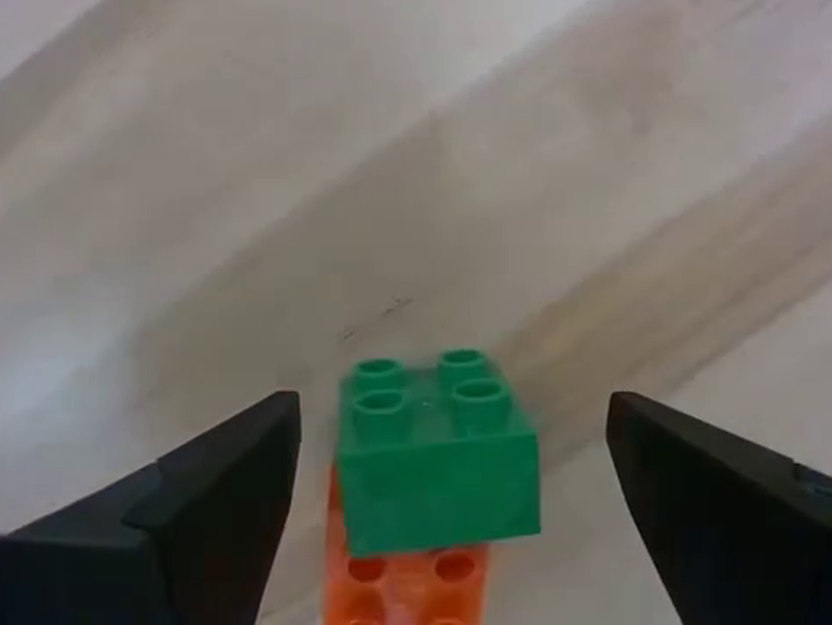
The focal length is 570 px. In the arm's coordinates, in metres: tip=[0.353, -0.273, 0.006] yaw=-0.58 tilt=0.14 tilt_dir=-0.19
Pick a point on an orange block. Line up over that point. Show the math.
Orange block: pixel (401, 571)
Where the gripper would land: (457, 413)
Offset right in the image ≈ -0.014 m
Offset up in the image ≈ -0.021 m
Image right, in the arm's axes = (cos(yaw), sin(yaw)) = (cos(-0.58), sin(-0.58)) = (0.836, -0.548)
Image up, in the arm's axes = (-sin(yaw), cos(yaw)) = (0.548, 0.836)
Move = offset right × image right + offset up × image up = -0.014 × (0.836, -0.548) + (-0.021) × (0.548, 0.836) = (-0.023, -0.010) m
Goal = tip + move = (0.353, -0.273) + (-0.023, -0.010) = (0.330, -0.283) m
Distance to move = √((-0.023)² + (-0.010)²) = 0.025 m
Lined up before the move (within 0.02 m)? 0.025 ≥ 0.02, so no
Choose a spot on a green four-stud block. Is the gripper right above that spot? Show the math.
Green four-stud block: pixel (434, 459)
Where the gripper would land: (457, 413)
Offset right in the image ≈ -0.009 m
Offset up in the image ≈ 0.005 m, ignoring height (the point only appears below the landing spot because of the viewpoint)
Image right, in the arm's axes = (cos(yaw), sin(yaw)) = (cos(-0.58), sin(-0.58)) = (0.836, -0.548)
Image up, in the arm's axes = (-sin(yaw), cos(yaw)) = (0.548, 0.836)
Move = offset right × image right + offset up × image up = -0.009 × (0.836, -0.548) + 0.005 × (0.548, 0.836) = (-0.005, 0.009) m
Goal = tip + move = (0.353, -0.273) + (-0.005, 0.009) = (0.348, -0.264) m
Distance to move = √((-0.005)² + 0.009²) = 0.010 m
Lined up (within 0.02 m)? 0.010 < 0.02, so yes
